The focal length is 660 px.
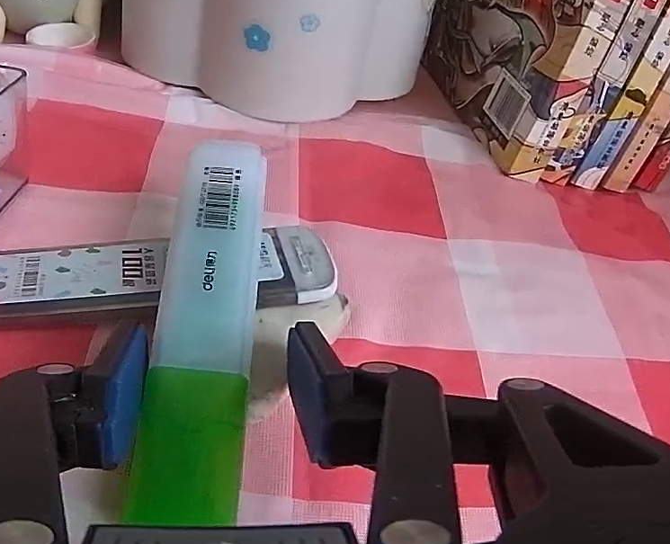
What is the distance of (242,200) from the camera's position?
6.76 inches

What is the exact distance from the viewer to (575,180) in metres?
0.292

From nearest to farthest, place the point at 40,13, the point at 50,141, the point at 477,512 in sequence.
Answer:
1. the point at 477,512
2. the point at 50,141
3. the point at 40,13

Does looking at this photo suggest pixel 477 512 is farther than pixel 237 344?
Yes

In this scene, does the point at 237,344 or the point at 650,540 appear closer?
the point at 650,540

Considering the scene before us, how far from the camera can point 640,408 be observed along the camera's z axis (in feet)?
0.648

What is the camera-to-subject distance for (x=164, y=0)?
0.261 metres

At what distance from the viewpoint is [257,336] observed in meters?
0.153

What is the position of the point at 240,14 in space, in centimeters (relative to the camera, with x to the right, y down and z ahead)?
(-3.5, -10.1, 24.8)

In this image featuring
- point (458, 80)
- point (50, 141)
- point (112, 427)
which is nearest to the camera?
point (112, 427)

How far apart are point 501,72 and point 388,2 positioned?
6.3 cm

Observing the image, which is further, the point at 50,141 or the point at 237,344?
the point at 50,141

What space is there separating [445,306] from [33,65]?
20.2 centimetres

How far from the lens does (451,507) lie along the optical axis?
68 millimetres

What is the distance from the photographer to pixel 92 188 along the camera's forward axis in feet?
0.730

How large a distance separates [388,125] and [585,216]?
0.316 ft

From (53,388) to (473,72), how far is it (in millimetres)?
277

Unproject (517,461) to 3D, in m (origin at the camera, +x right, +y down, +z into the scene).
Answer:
(0.025, 0.025, 0.084)

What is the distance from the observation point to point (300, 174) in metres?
0.256

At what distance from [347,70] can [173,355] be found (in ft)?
0.586

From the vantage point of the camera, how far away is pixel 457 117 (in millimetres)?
327

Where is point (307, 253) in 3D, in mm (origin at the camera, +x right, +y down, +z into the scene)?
(-8, -5, 195)

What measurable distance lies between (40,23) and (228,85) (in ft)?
0.364
